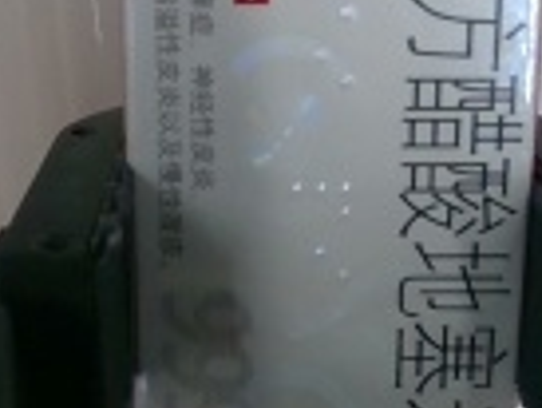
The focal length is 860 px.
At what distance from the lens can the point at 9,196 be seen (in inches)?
7.88

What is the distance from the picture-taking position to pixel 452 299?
0.086 m

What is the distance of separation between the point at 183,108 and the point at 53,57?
124mm

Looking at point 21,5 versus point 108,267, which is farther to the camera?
point 21,5

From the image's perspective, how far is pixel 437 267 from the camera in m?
0.086

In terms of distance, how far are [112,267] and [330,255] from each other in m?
0.021

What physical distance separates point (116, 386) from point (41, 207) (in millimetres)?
18

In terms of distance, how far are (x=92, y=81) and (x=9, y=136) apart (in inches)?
0.92

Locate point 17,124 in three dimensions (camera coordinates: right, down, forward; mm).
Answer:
(-59, -19, 198)

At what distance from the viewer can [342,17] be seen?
3.10 inches

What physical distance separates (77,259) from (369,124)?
30mm

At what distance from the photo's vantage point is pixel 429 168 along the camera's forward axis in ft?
0.273

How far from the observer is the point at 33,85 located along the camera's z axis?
196mm

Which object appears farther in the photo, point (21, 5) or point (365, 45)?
point (21, 5)

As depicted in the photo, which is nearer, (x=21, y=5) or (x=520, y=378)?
(x=520, y=378)

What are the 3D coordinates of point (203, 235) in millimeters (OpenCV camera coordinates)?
(-7, 3, 84)

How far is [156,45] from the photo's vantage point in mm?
80

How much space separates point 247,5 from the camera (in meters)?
0.079

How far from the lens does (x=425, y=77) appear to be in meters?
0.081

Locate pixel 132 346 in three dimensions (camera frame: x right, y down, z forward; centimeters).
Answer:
(-1.4, 1.4, 8.6)
